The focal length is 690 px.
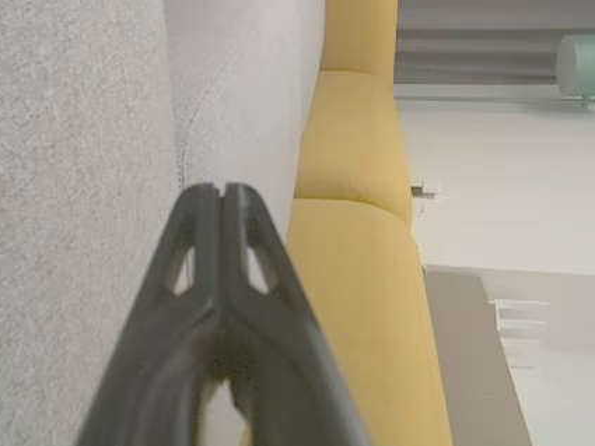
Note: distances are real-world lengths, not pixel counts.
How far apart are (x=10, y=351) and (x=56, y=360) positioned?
0.108 ft

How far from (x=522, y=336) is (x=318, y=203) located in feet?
2.577

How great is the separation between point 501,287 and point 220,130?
5.195 ft

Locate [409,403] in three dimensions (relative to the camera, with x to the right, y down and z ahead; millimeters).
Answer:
(177, 289, 1171)

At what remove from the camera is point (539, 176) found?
8.919 ft

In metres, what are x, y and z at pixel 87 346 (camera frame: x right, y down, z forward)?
(-0.082, 0.048, 0.267)

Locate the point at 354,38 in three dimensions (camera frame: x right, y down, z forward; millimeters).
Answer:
(233, -754, 2781)

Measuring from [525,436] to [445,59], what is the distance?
2546 mm

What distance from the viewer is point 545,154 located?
289.9 cm

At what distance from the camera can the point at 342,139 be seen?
84.93 inches

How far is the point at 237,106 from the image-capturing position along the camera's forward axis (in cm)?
80.1

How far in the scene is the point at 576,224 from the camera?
7.769 feet

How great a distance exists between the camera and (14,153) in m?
0.202

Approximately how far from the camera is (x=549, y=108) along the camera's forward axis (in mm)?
3423

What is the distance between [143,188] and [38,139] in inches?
4.64

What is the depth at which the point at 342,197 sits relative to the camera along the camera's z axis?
1.874 meters

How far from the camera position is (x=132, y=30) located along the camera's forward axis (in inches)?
12.19

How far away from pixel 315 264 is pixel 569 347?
3.500 feet
